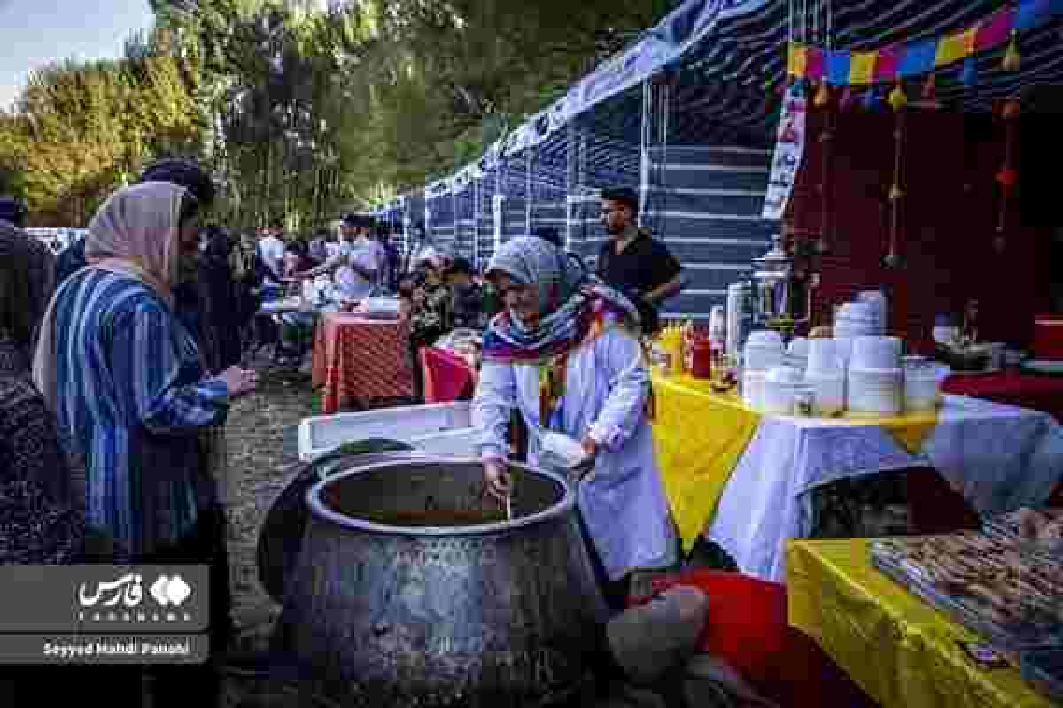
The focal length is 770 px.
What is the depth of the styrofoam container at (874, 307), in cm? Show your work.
Edge pixels: (861, 290), (886, 331)
Physical size ≈ 22.2 cm
Apparent size = √((886 − 861)² + (331 − 290)²) = 48 px
Depth = focal length × physical size / apparent size = 770 × 22.2 / 48 = 356.1 cm
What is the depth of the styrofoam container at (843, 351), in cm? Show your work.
Edge pixels: (844, 336), (844, 370)
Physical size ≈ 14.4 cm
Apparent size = 370 − 336 = 34 px
Depth = focal length × physical size / apparent size = 770 × 14.4 / 34 = 326.1 cm
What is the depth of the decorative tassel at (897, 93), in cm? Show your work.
Edge pixels: (898, 80), (898, 109)
Physical size ≈ 15.7 cm
Apparent size = 109 − 80 = 29 px
Depth = focal length × physical size / apparent size = 770 × 15.7 / 29 = 416.9 cm
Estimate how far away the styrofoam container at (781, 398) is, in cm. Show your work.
Edge pixels: (779, 382), (779, 414)
Physical size ≈ 12.8 cm
Apparent size = 414 − 382 = 32 px
Depth = focal length × physical size / apparent size = 770 × 12.8 / 32 = 308.0 cm
